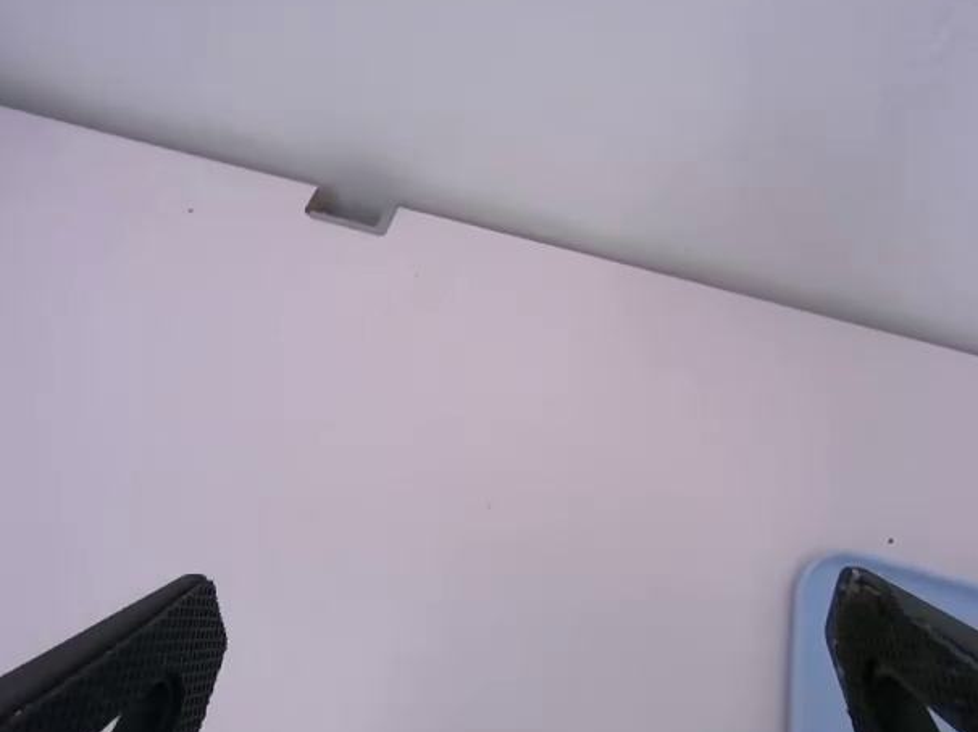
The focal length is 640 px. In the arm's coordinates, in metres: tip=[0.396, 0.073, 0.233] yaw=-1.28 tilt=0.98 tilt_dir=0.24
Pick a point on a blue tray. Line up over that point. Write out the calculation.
Blue tray: pixel (819, 723)
Spot straight below the gripper: (481, 701)
Gap right in the image: about 0.182 m
Gap up in the image: about -0.011 m
Image right, in the arm's axes = (cos(yaw), sin(yaw)) = (cos(-1.28), sin(-1.28)) = (0.287, -0.958)
Image up, in the arm's axes = (-sin(yaw), cos(yaw)) = (0.958, 0.287)
Move = gap right * image right + gap up * image up = 0.182 * (0.287, -0.958) + (-0.011) * (0.958, 0.287) = (0.042, -0.178) m
Goal = tip + move = (0.396, 0.073) + (0.042, -0.178) = (0.438, -0.105) m
Distance to move = sqrt(0.042^2 + (-0.178)^2) = 0.183 m
Lined up to begin with (within 0.02 m)? 0.183 >= 0.02, so no
